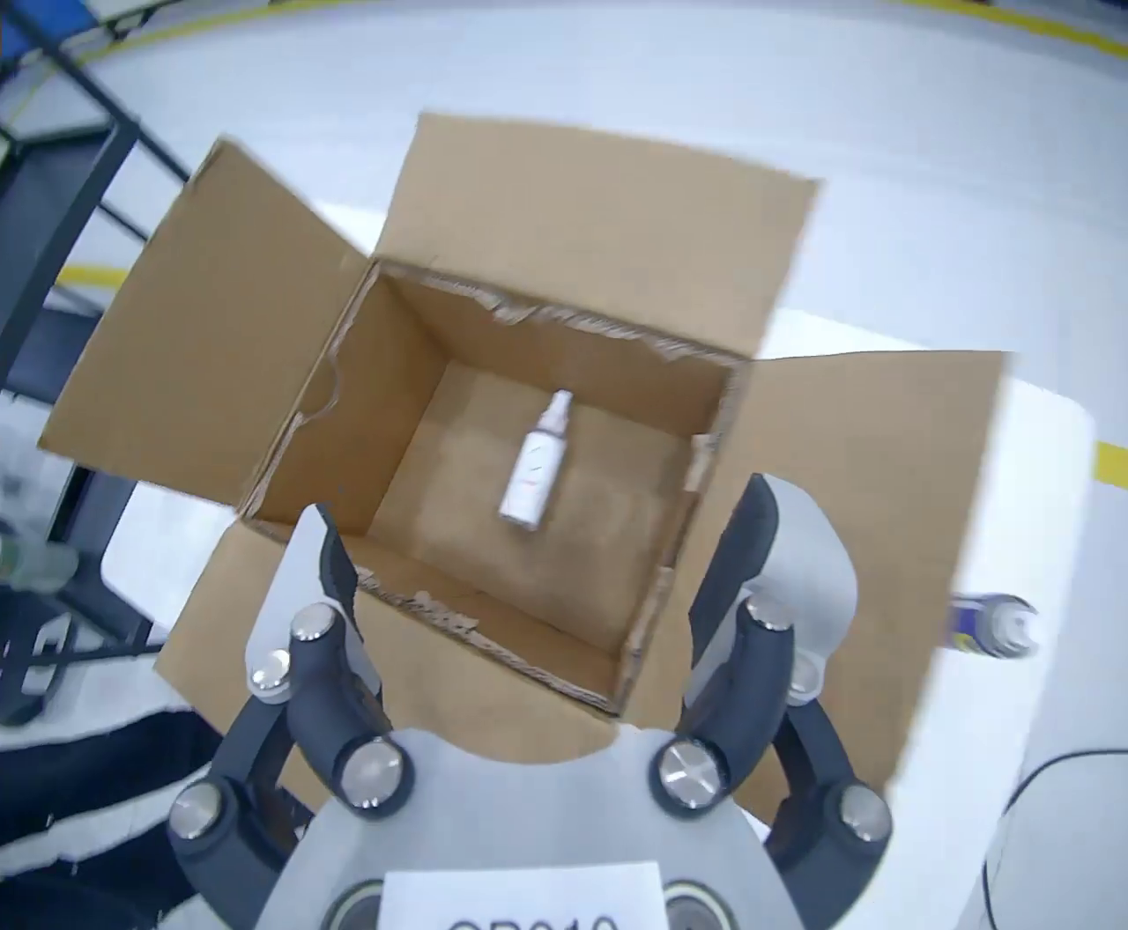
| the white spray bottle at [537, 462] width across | 4.2 centimeters |
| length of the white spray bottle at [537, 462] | 13.8 centimeters |
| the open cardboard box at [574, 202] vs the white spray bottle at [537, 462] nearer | The open cardboard box |
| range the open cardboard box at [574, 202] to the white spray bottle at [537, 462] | 22.0 centimeters |
